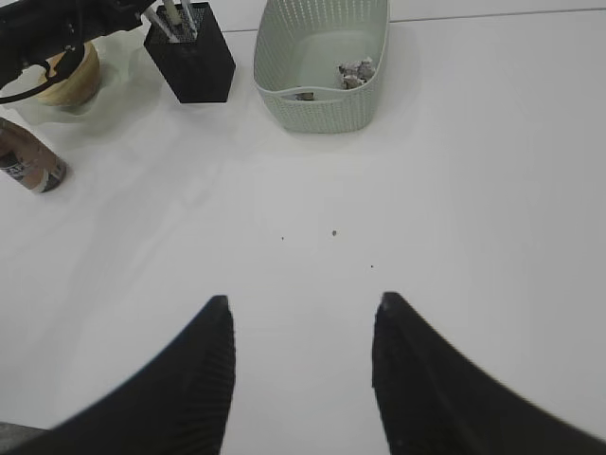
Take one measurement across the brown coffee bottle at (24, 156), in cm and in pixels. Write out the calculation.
Real span ≈ 5.6 cm
Opposite edges: (11, 176), (37, 139)
Apparent span = sqrt((37 - 11)^2 + (176 - 139)^2) = 45 px
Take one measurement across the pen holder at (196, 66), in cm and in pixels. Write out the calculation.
Real span ≈ 9.5 cm
Opposite edges: (159, 68), (224, 40)
Apparent span = sqrt((224 - 159)^2 + (68 - 40)^2) = 71 px
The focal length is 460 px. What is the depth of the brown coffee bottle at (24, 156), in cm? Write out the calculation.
Distance = focal length * real span / apparent span = 460 * 5.6 / 45 = 57.2 cm
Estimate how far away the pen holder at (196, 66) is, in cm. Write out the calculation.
Distance = focal length * real span / apparent span = 460 * 9.5 / 71 = 61.5 cm
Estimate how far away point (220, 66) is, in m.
0.631
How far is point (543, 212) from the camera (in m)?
0.493
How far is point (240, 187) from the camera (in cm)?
58.5
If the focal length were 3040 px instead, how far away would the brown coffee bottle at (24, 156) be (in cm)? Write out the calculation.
Distance = focal length * real span / apparent span = 3040 * 5.6 / 45 = 378.3 cm
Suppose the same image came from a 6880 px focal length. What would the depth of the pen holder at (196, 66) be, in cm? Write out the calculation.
Distance = focal length * real span / apparent span = 6880 * 9.5 / 71 = 920.6 cm
